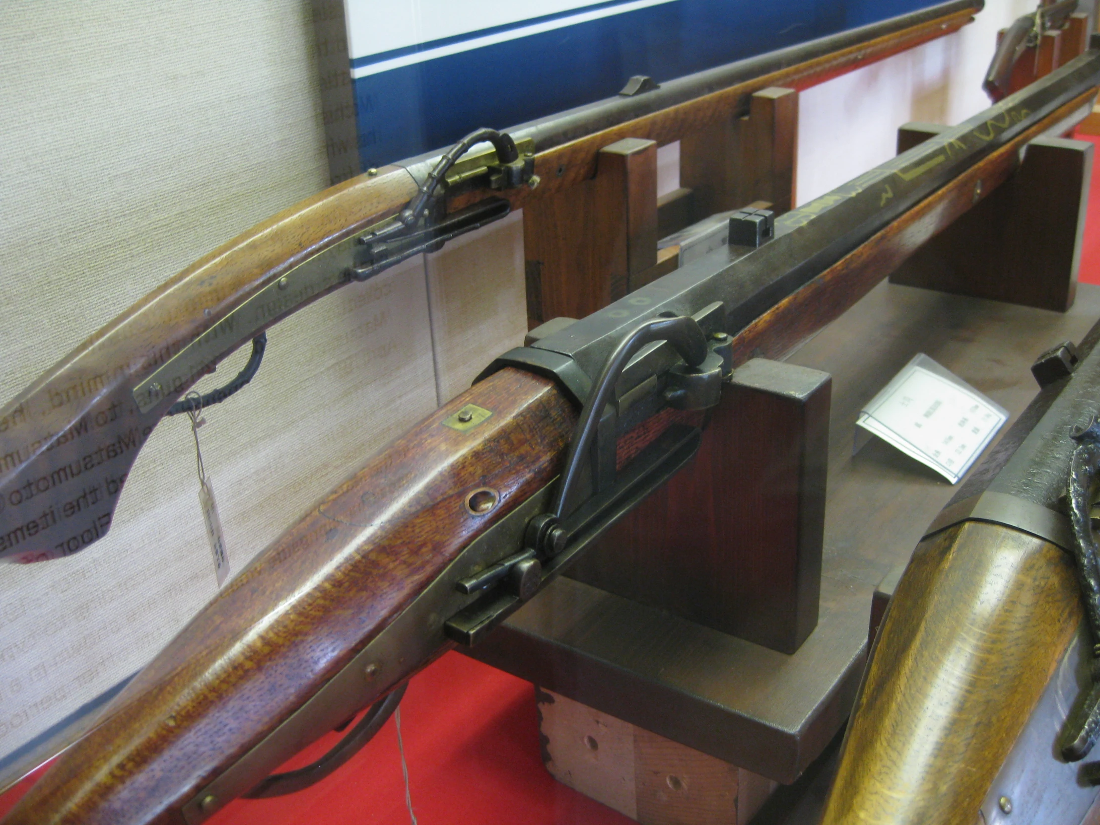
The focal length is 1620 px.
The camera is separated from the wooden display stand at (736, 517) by eighty-three centimetres.
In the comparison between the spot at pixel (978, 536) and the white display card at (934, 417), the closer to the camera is the spot at pixel (978, 536).
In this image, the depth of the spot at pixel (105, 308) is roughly seventy-eight centimetres.
